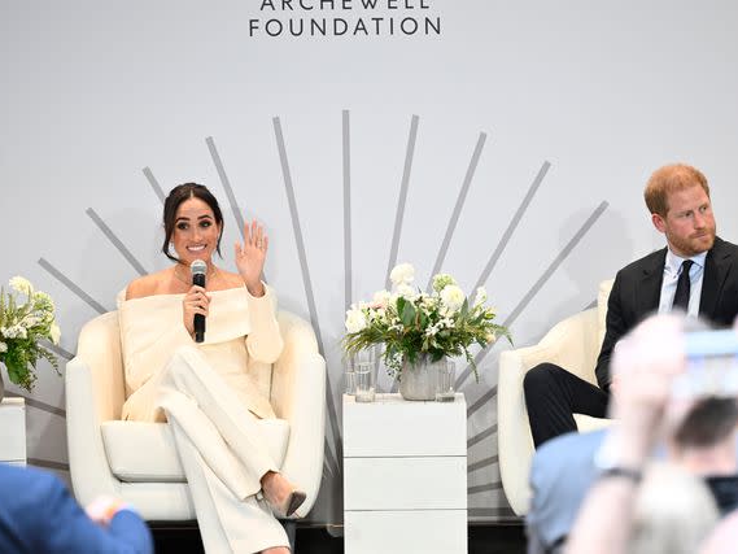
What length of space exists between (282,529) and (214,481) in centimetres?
32

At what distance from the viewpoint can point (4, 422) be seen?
9657 mm

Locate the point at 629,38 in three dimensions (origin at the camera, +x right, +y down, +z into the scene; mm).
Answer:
(1231, -1127, 11235)

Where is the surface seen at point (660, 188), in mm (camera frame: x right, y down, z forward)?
(1156, -349, 9423)

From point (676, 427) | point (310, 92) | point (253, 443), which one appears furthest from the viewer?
point (310, 92)

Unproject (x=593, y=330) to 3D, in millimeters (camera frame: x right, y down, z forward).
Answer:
(1001, 237, 10619)

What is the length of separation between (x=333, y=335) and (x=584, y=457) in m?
8.59

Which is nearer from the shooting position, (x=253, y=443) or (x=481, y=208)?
(x=253, y=443)

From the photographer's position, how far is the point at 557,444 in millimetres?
2835

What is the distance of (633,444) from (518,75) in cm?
879

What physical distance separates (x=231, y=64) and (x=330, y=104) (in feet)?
1.66

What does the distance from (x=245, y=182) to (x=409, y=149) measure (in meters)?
0.79

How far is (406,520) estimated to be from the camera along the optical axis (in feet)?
31.2

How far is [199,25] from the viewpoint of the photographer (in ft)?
37.0

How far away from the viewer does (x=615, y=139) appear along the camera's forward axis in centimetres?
1123

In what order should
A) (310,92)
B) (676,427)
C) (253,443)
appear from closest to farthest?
(676,427)
(253,443)
(310,92)

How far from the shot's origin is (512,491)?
9723mm

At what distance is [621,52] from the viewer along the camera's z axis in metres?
11.2

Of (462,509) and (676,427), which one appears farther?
(462,509)

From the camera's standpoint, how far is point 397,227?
11.3 m

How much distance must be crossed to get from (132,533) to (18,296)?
7693mm

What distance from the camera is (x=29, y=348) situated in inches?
396

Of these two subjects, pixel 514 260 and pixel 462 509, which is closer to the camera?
pixel 462 509
